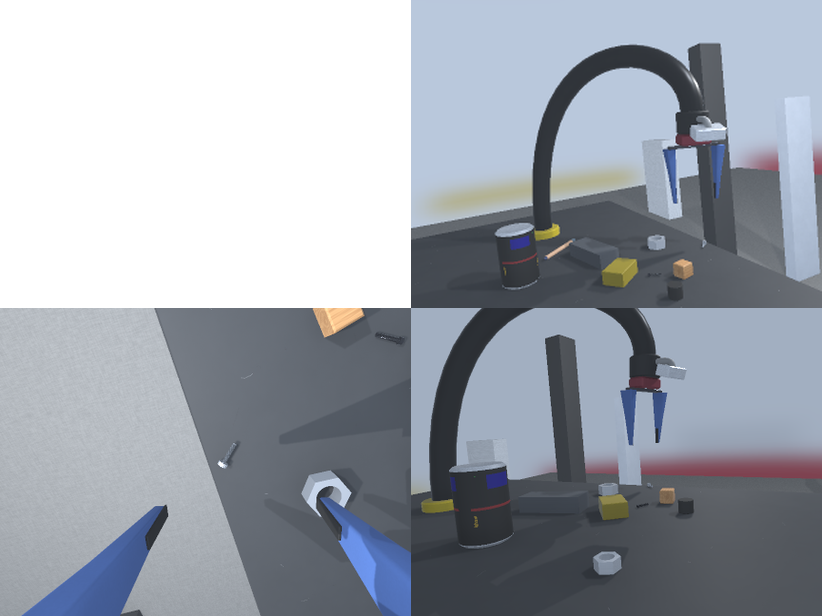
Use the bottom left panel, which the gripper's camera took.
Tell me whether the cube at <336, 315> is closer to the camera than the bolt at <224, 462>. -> yes
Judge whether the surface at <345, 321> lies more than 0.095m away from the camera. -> yes
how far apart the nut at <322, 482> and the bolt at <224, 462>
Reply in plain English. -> The distance is about 0.10m.
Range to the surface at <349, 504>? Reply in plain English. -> About 0.26m.
